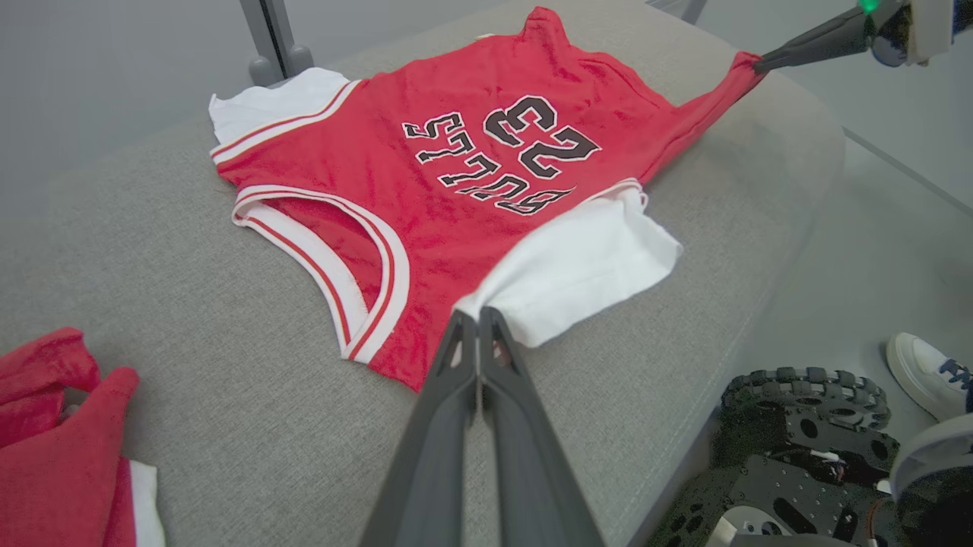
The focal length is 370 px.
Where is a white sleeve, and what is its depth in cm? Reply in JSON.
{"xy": [261, 105], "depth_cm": 34.4}
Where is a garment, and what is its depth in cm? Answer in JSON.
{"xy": [404, 172], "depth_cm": 29.5}
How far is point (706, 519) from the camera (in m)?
0.42
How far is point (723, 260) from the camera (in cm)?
31.2
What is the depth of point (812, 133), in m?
0.43
